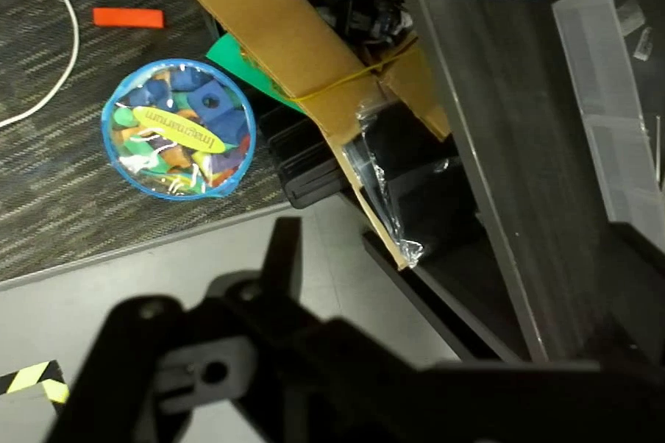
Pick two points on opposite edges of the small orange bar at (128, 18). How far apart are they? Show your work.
True size ~ 17.3 cm
Opposite edges: (92, 17), (164, 19)
Apparent size = sqrt((164 - 92)**2 + (19 - 17)**2) = 72 px
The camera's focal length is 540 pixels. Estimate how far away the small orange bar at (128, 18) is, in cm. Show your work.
Depth = focal length * true size / apparent size = 540 * 17.3 / 72 = 129.8 cm
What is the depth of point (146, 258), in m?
1.56
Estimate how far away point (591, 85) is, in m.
0.35
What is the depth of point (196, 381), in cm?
11.1
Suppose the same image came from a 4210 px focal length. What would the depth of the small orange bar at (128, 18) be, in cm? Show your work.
Depth = focal length * true size / apparent size = 4210 * 17.3 / 72 = 1011.6 cm
